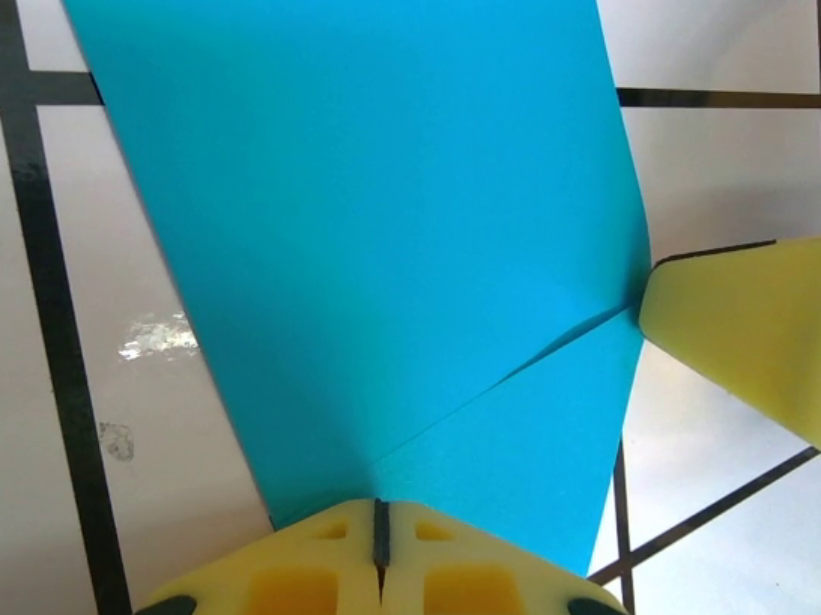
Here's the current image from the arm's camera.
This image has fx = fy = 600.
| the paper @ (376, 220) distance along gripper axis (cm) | 2 |
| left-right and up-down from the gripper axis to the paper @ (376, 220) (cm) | left 0; up 4 |
